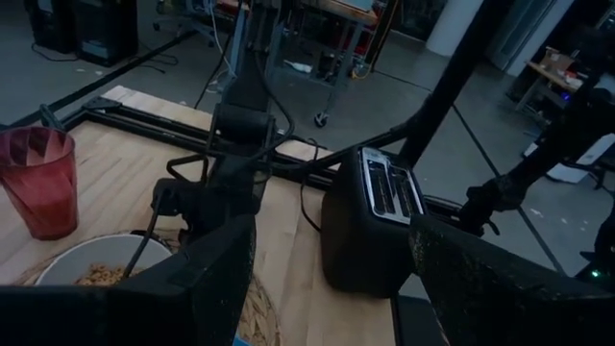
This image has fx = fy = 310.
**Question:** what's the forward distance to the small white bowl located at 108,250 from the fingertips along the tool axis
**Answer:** That'd be 263 millimeters.

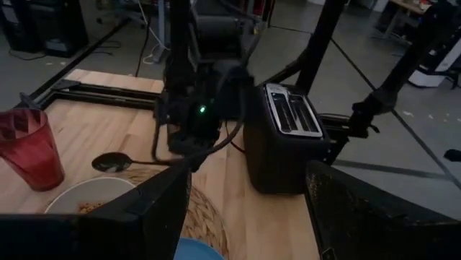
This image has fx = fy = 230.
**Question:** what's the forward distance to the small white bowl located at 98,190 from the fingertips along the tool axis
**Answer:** That'd be 271 millimeters.

